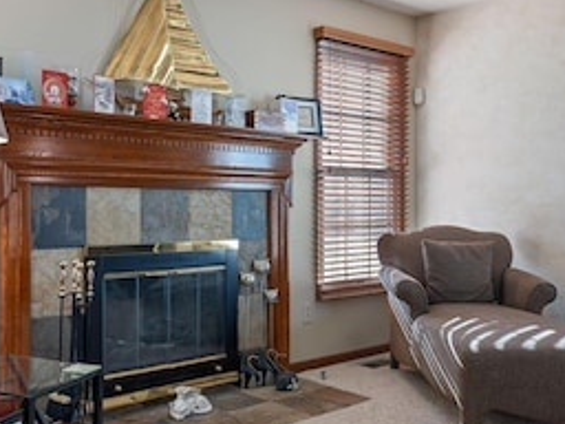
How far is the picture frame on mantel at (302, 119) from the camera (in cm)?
427.0
